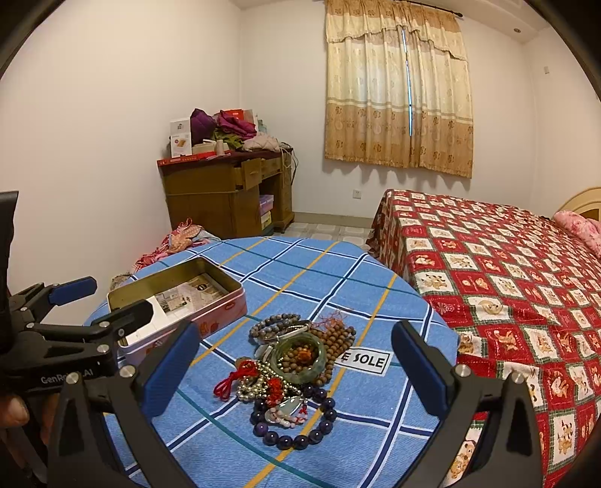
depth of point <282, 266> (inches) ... 18
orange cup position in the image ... Orange cup not visible
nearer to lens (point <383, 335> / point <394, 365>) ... point <394, 365>
